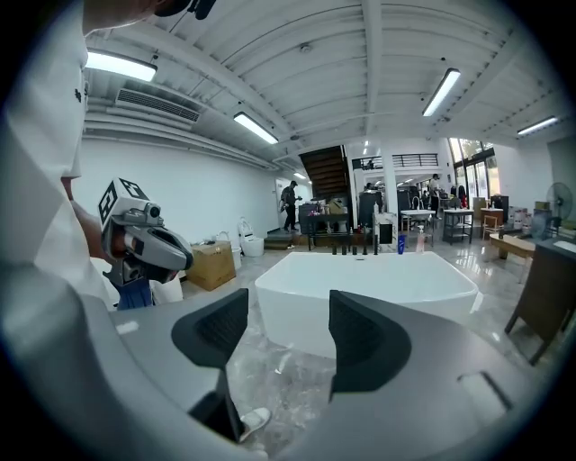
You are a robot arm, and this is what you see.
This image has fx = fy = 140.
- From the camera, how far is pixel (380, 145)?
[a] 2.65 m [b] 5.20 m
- a
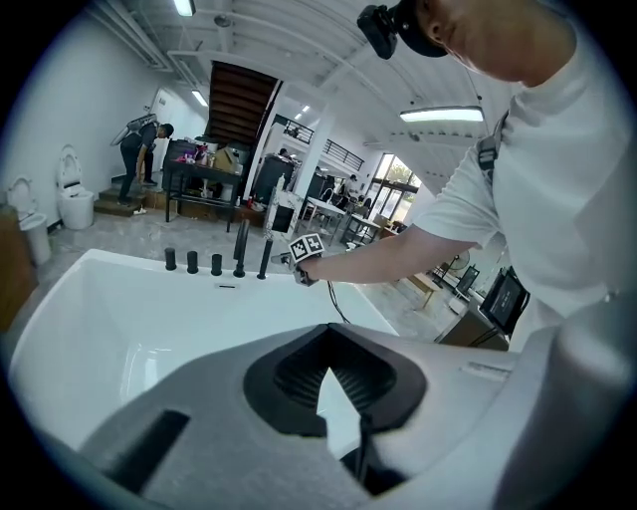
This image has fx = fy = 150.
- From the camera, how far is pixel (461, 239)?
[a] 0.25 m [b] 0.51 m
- a
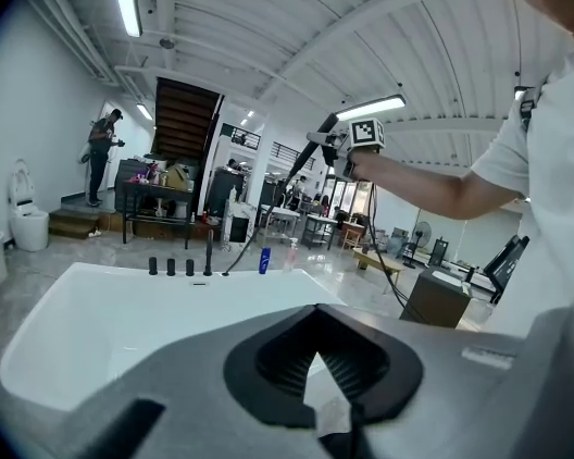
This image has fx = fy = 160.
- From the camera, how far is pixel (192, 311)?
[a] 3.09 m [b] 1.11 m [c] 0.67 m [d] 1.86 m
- c
